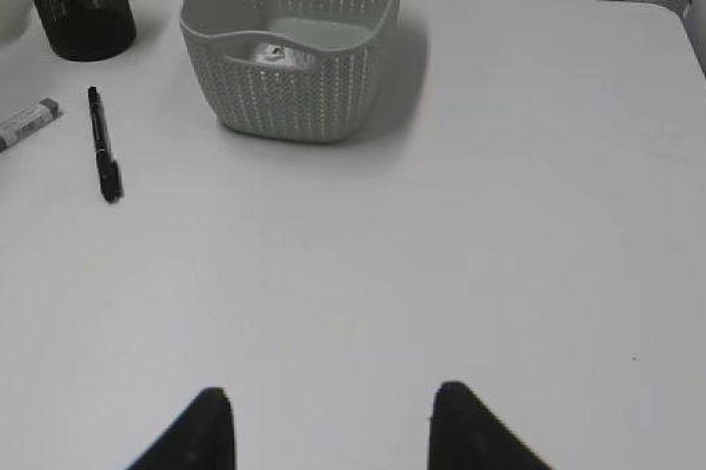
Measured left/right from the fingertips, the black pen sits 0.161 m to the left.
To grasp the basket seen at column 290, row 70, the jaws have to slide left.
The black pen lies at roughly 0.487 m from the camera.
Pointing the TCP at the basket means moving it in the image up.
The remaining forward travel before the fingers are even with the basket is 0.377 m.
